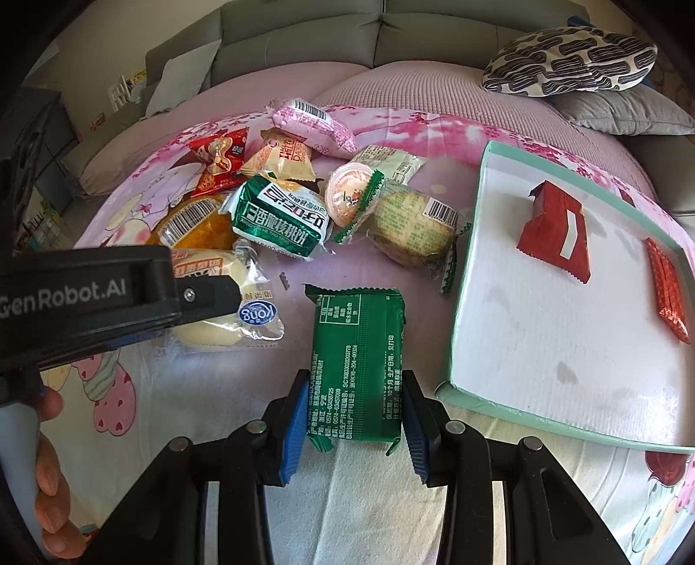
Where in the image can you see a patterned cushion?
[568,59]

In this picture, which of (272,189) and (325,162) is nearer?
(272,189)

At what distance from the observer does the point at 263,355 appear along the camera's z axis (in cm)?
14.4

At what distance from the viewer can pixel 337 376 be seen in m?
0.11

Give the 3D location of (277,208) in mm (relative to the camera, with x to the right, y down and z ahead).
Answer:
(-41, -54, 136)

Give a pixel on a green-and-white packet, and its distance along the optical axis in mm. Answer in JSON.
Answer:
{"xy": [282, 217], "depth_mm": 139}

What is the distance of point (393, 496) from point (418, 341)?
8.1cm

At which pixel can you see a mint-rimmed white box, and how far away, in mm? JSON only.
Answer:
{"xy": [460, 304], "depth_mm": 114}

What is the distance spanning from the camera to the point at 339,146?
21.7cm

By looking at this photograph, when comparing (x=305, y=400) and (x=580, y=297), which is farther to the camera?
(x=580, y=297)

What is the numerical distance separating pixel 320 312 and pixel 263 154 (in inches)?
6.23

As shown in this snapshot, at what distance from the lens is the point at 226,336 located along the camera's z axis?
0.12 m

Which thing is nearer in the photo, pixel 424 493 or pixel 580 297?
pixel 424 493

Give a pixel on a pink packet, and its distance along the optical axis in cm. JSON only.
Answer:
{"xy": [313, 124], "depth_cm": 19.0}

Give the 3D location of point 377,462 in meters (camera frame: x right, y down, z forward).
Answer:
(0.012, 0.074, 0.111)

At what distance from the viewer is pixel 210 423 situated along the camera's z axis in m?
0.13

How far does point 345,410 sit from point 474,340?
0.08 metres

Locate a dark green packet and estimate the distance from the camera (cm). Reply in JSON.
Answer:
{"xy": [355, 370], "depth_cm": 11.0}

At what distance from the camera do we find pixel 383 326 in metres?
0.12

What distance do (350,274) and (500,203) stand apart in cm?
13.9

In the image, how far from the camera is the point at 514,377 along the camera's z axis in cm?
12.0

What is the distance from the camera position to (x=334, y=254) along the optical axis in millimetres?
174

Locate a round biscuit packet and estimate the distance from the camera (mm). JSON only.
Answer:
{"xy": [412, 226], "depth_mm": 149}
